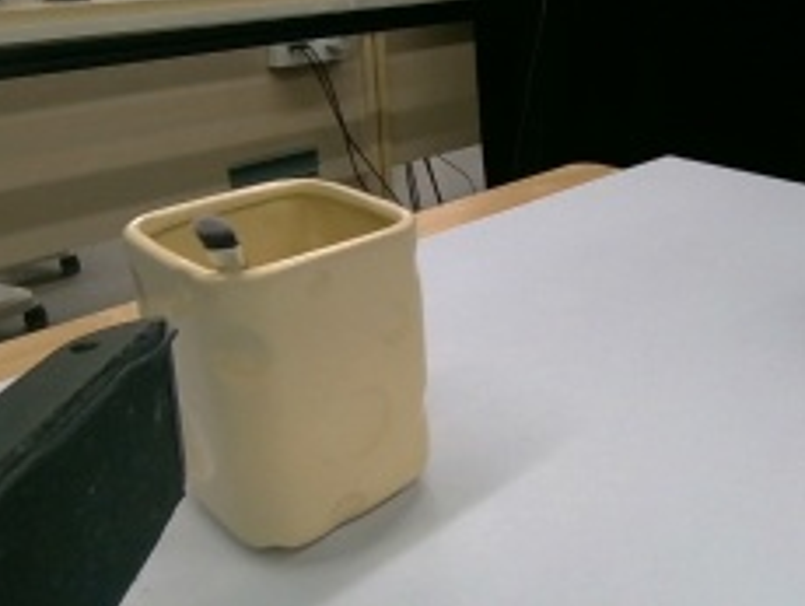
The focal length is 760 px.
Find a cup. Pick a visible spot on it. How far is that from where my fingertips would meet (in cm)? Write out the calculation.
Where the fingertips would meet: at (513, 351), depth ≈ 11.4 cm
Cup: at (292, 355), depth ≈ 23.7 cm
Ahead = object depth - fingertip depth = 23.7 - 11.4 = 12.3 cm
Right of the fingertips ≈ -5.8 cm
Down from the fingertips ≈ 0.9 cm
Total distance = √(ahead² + right² + down²) = √(12.3² + (-5.8)² + 0.9²) = 13.6 cm
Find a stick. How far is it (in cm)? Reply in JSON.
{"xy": [218, 239], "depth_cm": 20.6}
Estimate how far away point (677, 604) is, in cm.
24.3
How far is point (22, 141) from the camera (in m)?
1.31
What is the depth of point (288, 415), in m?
0.24
